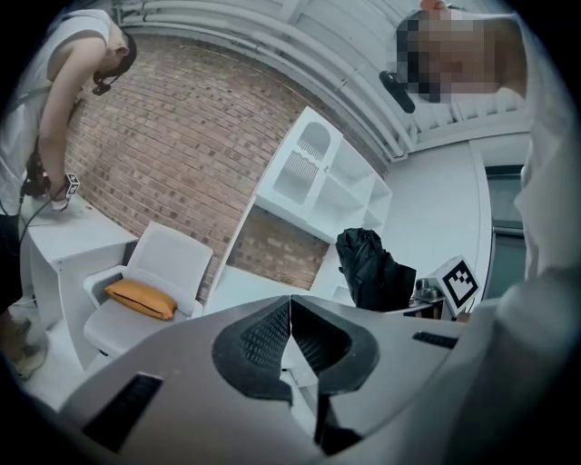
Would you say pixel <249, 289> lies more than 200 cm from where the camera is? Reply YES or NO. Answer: NO.
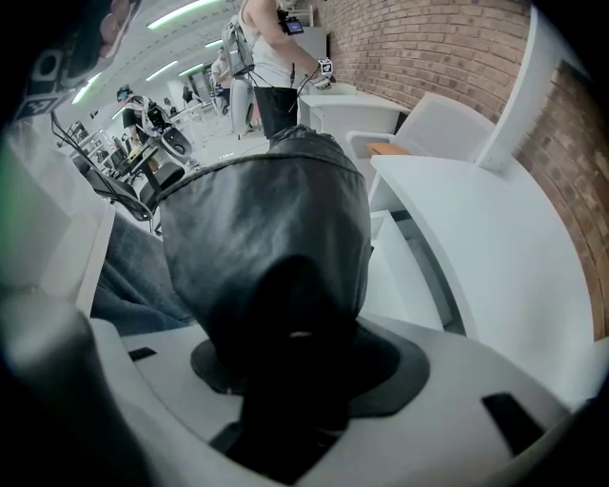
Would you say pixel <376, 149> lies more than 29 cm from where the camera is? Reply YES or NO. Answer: YES.
